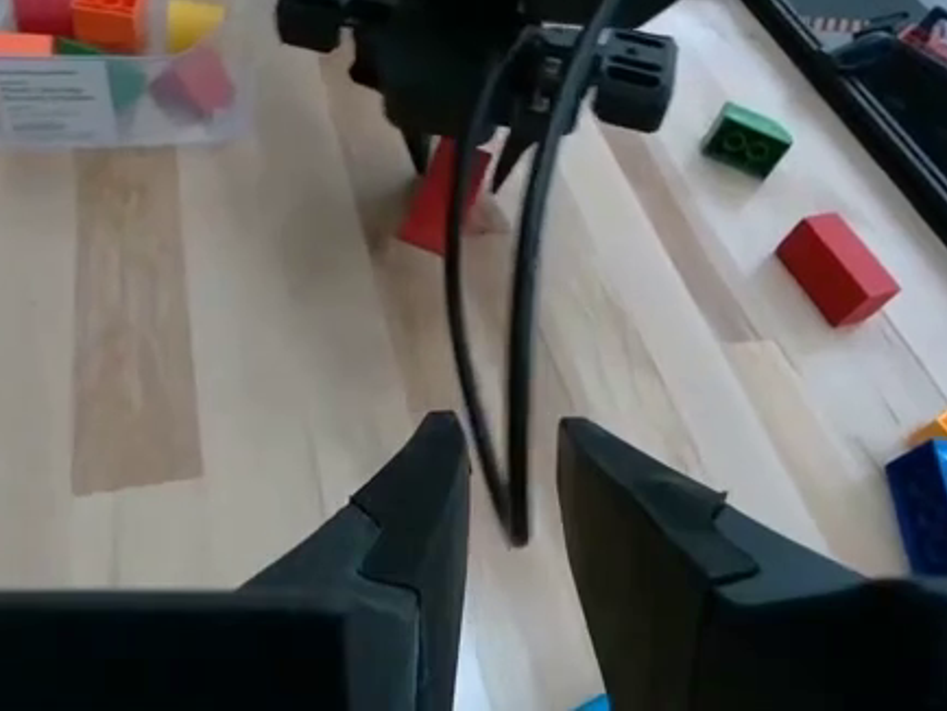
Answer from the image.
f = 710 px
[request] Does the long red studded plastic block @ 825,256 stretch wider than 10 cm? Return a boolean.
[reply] False
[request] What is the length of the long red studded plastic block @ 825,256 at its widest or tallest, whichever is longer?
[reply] 6.5 cm
